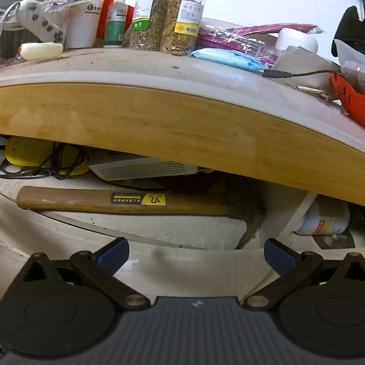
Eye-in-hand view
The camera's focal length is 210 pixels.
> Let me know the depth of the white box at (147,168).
9.7 inches
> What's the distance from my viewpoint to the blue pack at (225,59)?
10.3 inches
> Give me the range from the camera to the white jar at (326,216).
8.8 inches
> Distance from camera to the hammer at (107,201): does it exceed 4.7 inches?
Yes
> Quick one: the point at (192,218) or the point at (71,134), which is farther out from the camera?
The point at (192,218)
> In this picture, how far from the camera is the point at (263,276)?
8.3 inches
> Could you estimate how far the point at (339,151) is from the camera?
4.5 inches
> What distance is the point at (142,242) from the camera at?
8.7 inches
